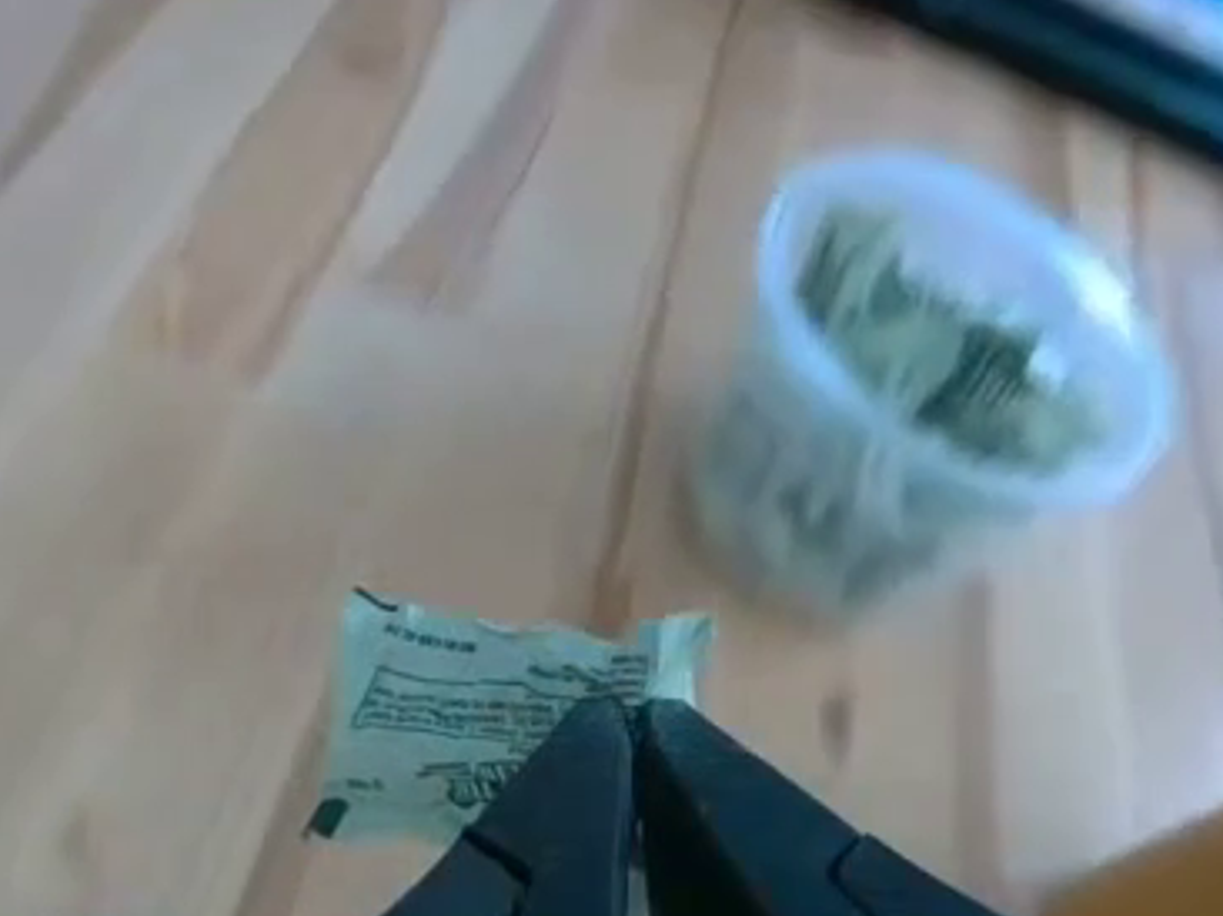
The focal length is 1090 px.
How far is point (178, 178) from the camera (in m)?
0.32
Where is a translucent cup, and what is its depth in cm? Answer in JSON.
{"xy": [843, 499], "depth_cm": 25.1}
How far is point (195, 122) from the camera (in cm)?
32.9
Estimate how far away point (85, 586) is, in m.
0.24
